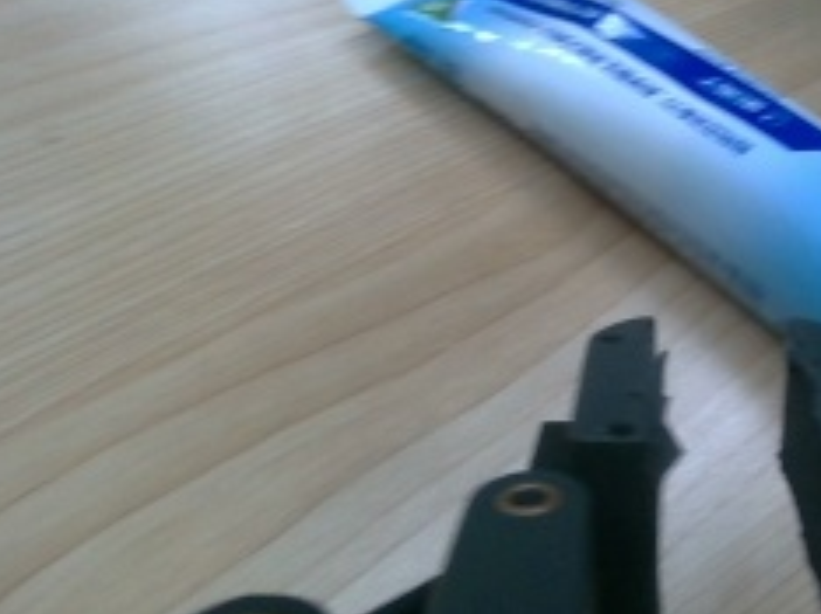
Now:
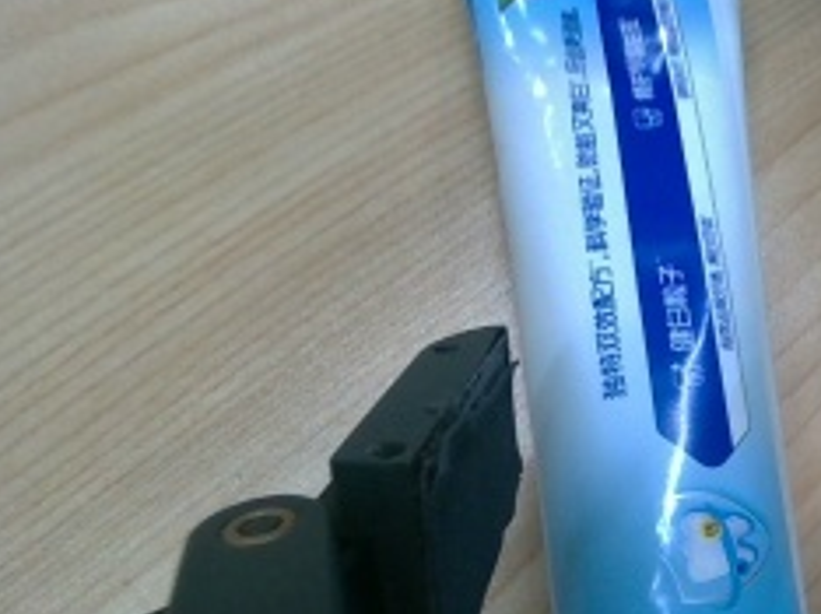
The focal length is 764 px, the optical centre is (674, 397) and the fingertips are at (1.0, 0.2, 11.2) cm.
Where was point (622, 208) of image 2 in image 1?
[655, 71]
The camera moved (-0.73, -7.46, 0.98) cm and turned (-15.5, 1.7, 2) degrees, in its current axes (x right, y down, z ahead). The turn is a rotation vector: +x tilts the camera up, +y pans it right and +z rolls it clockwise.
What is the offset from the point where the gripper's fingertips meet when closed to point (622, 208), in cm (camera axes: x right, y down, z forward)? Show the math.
Same point in image 1: (655, 71)
Lens distortion: small
Corrected for the turn = (655, 71) rotated by (15.5, -1.7, -2) degrees = (609, -212)
Parallax in y = -212 − 208 = -420 px
Pixels from centre = -212 − 397 = -609 px
Depth = (focal length × move down − pixels from centre × move ahead) / parallax = (764 × (-7.46) − (-609) × 0.98) / (-420) = (-5699.44 − (-596.82)) / (-420) = -5102.62 / (-420) = 12.1 cm
Right of the camera = (x − centre x) × depth / focal length = (622 − 674) × 12.1 / 764 = -0.8 cm
Down from the camera = (y − centre y) × depth / focal length = (208 − 397) × 12.1 / 764 = -3.0 cm
From the fingertips = (right, down, depth) − fingertips = (-0.8, -3.0, 12.1) − (1.0, 0.2, 11.2) = (-1.8, -3.2, 0.9) cm
Is that point where the fingertips would close? no
